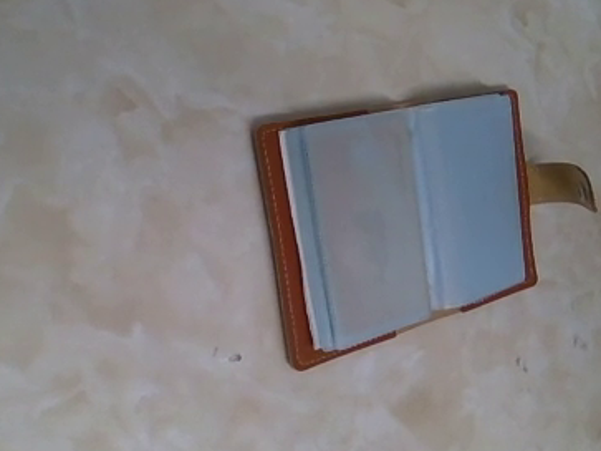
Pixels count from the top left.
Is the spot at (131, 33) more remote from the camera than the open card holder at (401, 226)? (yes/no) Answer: no
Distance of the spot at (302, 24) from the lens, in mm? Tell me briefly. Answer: Estimated at 279 millimetres.
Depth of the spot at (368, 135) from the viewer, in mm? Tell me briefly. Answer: 285 millimetres, roughly.
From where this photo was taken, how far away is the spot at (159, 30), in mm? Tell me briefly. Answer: Estimated at 242 millimetres.
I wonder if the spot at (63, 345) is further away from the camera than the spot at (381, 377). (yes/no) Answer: no
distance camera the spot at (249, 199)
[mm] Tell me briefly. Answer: 265 millimetres.
